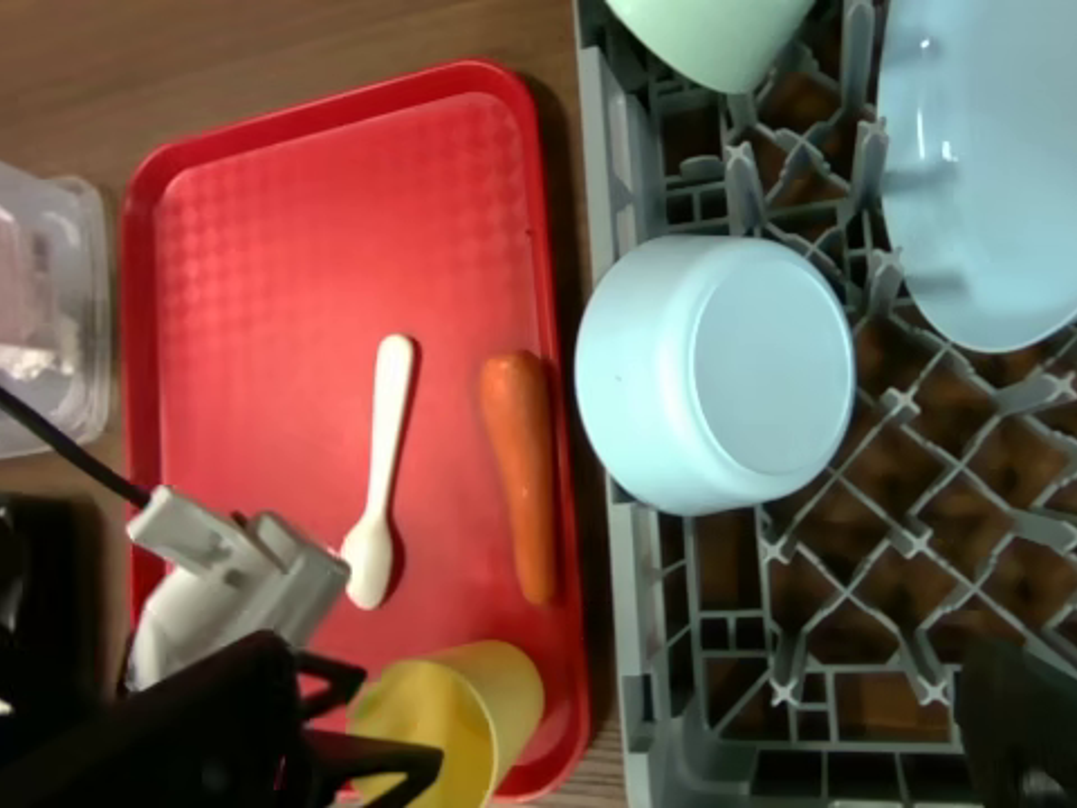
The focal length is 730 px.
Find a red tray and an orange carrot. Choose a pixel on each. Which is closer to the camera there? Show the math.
Red tray: at (335, 225), depth: about 44.7 cm
Orange carrot: at (510, 382), depth: about 37.0 cm
Comparison: 37.0 < 44.7
Answer: orange carrot
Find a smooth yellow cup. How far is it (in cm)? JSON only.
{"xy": [456, 699], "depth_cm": 32.6}
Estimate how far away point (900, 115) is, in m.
0.33
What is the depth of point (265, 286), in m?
0.46
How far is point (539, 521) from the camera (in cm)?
37.4
